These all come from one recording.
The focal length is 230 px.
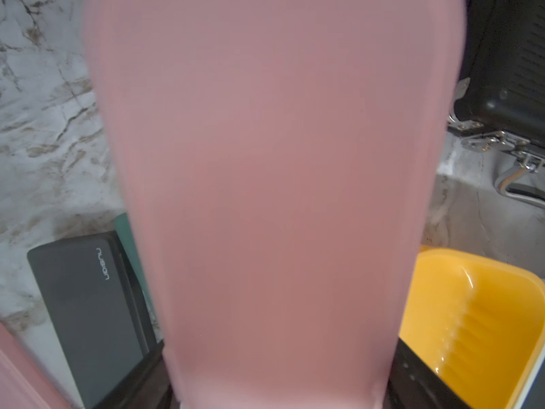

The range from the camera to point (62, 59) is 7.8 inches.
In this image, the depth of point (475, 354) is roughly 8.9 inches.
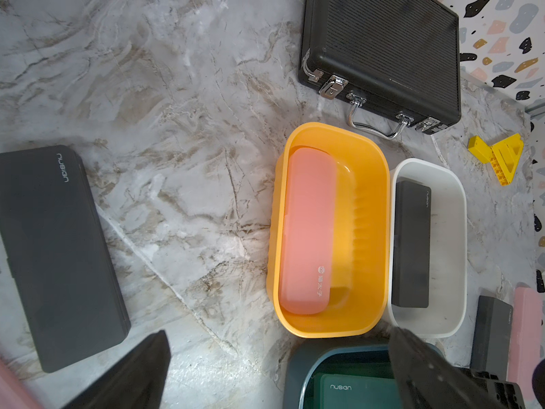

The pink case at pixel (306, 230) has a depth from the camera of 12.4 inches.
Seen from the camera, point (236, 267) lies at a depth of 11.9 inches.
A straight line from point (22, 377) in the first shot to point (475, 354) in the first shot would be 17.9 inches long.
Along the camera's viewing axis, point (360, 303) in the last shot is 12.6 inches out.
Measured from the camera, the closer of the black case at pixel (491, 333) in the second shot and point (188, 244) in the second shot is point (188, 244) in the second shot.
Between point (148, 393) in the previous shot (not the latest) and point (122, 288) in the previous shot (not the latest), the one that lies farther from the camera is point (122, 288) in the previous shot (not the latest).
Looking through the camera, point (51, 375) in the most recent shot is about 9.0 inches away.
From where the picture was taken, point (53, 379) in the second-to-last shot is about 9.5 inches away.
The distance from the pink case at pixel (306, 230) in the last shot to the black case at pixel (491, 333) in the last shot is 17.3 inches.
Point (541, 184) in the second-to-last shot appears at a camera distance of 9.2 inches.
